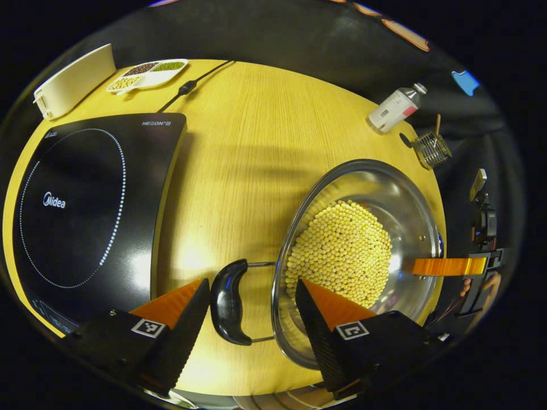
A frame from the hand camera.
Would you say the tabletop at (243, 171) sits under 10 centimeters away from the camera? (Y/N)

N.

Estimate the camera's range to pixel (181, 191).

Roughly 17.7 centimeters.

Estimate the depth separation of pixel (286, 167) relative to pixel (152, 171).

Roughly 9.0 centimeters.

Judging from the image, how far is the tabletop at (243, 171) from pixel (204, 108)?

Roughly 13.4 centimeters.

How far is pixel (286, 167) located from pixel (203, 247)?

Roughly 14.6 centimeters.

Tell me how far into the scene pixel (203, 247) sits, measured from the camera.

Roughly 16.8 centimeters.

